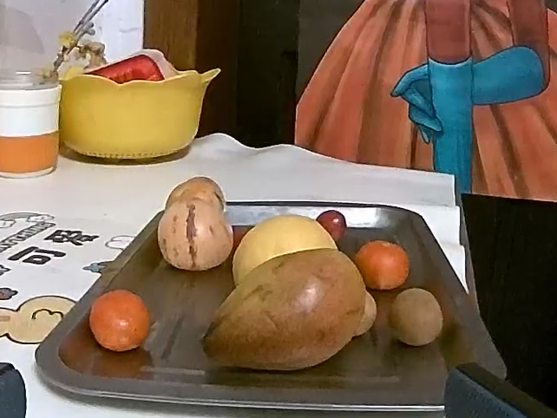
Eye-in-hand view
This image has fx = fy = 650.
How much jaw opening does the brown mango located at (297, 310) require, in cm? 5.0 centimetres
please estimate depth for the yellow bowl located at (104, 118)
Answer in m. 0.703 metres
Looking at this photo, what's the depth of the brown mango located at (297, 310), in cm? 27.5 centimetres
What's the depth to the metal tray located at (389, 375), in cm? 28.5 centimetres
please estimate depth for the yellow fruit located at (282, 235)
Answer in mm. 338 millimetres
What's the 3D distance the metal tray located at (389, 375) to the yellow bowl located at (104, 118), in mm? 503 millimetres
